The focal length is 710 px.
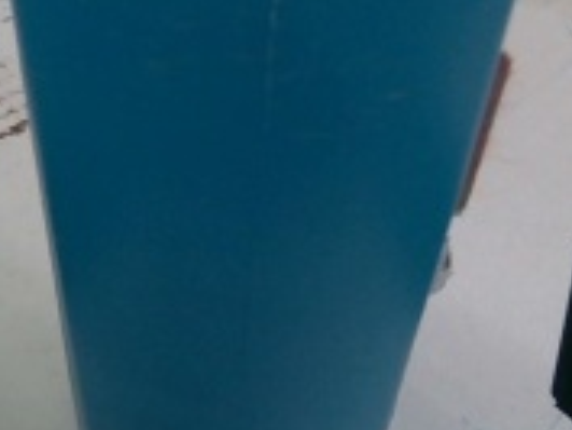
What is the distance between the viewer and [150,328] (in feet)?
0.206

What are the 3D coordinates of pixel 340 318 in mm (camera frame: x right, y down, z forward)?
(5, 9, 64)

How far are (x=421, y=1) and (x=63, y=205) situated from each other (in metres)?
0.033

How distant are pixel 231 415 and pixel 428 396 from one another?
118 mm

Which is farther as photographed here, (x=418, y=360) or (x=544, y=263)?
(x=544, y=263)

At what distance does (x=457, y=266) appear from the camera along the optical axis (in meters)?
0.214

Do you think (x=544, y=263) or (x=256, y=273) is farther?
(x=544, y=263)

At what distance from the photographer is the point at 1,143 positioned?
238mm

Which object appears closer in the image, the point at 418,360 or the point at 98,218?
the point at 98,218

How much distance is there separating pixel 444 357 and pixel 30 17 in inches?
6.19

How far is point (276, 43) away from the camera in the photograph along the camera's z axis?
0.047 m

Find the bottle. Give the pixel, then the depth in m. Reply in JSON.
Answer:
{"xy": [269, 211], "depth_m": 0.055}

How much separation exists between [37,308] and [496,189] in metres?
0.151

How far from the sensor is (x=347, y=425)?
0.076 meters

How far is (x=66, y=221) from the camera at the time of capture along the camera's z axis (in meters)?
0.060

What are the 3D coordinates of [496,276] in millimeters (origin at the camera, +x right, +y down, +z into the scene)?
(58, 18, 212)

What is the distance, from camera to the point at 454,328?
195mm

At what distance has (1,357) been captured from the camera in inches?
6.70
